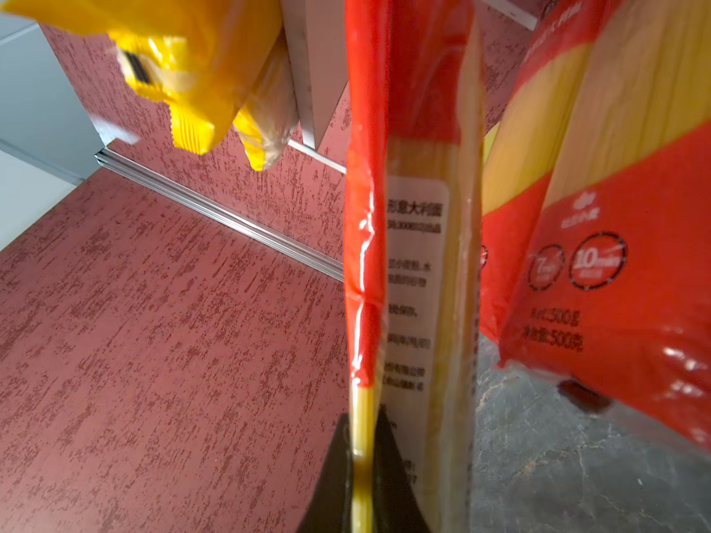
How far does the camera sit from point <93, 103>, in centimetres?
From where the picture was taken, point <93, 103> is about 66.9 centimetres away.
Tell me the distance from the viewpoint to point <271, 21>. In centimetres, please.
The camera is separated from point <271, 21> by 12.0 centimetres.
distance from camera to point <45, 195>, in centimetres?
The z-distance from the camera to point <45, 195> is 74.1 centimetres.
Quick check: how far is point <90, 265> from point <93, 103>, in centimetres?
Measured in 3D, the distance from point <90, 265> to point <93, 103> is 34.3 centimetres.
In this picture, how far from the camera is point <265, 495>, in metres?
From the viewpoint of this photo, point <265, 495> is 0.611 metres away.
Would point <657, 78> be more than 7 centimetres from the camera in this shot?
Yes.
